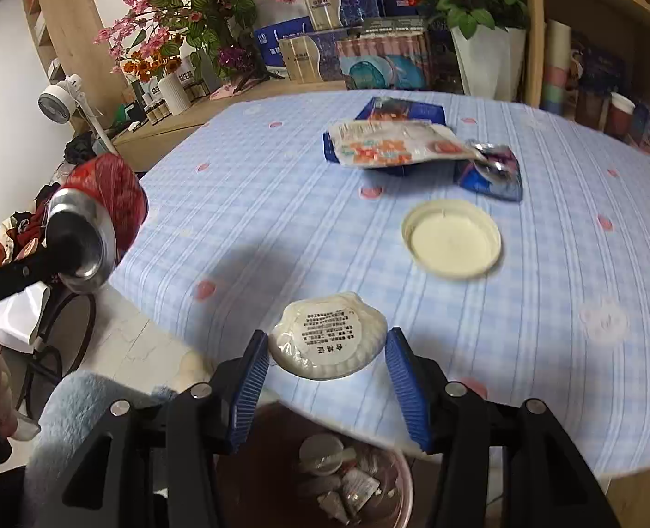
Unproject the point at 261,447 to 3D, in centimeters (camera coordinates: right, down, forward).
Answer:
(-10.4, 29.6, 38.2)

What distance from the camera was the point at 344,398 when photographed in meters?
0.186

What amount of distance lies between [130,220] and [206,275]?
0.395ft

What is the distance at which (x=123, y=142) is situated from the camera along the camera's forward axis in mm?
1184

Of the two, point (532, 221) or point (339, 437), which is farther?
point (339, 437)

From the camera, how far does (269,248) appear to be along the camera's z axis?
0.286 metres

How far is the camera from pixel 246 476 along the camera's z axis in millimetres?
339

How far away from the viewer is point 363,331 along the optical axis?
4.55 inches

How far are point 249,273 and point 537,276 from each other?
10.59 inches

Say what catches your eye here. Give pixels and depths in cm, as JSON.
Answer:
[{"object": "table", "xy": [282, 192], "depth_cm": 34.2}, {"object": "lid", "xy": [451, 239], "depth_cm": 24.1}, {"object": "part-filled bin", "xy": [314, 493], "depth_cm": 41.4}, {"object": "shell-shaped tub", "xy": [328, 336], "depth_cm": 11.4}]

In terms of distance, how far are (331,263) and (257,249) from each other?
0.275ft

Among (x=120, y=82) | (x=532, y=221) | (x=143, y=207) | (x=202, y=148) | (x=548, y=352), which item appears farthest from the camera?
(x=120, y=82)

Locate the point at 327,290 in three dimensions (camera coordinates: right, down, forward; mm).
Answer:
(2, 22, 239)

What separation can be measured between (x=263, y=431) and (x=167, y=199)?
1.330 feet

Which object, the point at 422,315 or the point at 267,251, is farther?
the point at 267,251

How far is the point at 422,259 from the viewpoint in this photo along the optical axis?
23.5 centimetres

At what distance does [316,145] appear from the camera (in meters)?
0.405

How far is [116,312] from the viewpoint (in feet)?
3.226
